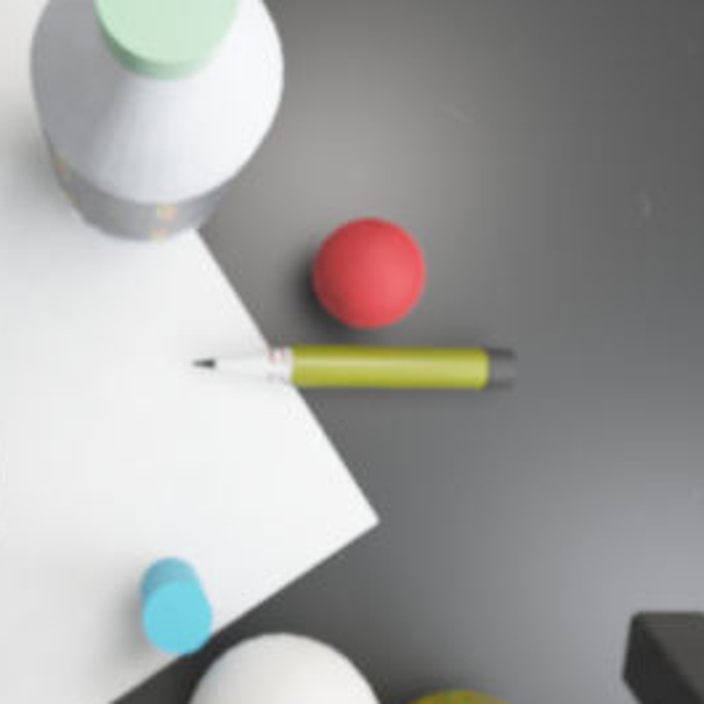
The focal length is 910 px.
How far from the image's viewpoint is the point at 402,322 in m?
0.36

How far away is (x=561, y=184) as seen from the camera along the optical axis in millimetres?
378

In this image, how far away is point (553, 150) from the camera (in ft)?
1.24

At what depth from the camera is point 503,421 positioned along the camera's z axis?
37.0 centimetres

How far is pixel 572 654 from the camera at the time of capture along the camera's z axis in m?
0.38

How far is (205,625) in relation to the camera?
0.977ft

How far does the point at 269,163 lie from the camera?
1.138 ft

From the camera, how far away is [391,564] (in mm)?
357

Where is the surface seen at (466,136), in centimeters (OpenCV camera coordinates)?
(4.4, -8.5, 36.8)

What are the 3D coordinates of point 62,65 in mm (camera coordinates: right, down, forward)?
(-69, -69, 206)

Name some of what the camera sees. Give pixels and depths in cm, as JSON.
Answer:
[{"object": "bottle", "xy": [155, 99], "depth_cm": 20.0}, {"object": "cylinder", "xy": [174, 607], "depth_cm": 29.5}, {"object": "marker", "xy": [375, 365], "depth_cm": 34.0}]
